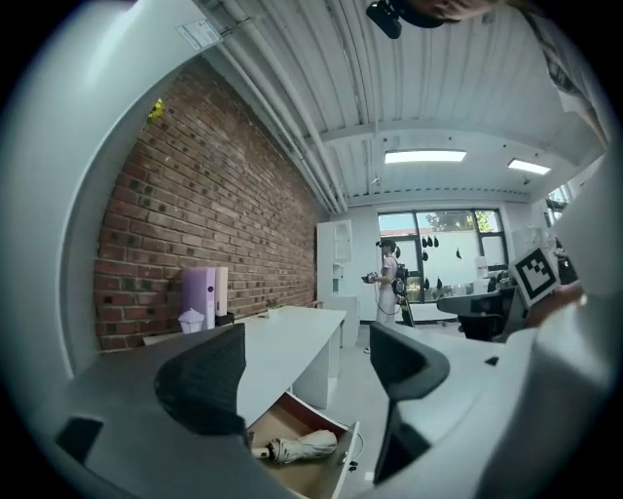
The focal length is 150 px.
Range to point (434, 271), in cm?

The camera is 272.7 centimetres from point (434, 271).

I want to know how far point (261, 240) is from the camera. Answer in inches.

Approximately 47.1 inches.

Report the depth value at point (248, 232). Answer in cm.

106.6 centimetres.

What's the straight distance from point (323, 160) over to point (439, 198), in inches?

approx 115.5 inches

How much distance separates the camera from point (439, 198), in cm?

Approximately 263.3 centimetres.

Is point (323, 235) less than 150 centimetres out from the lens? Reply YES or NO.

NO

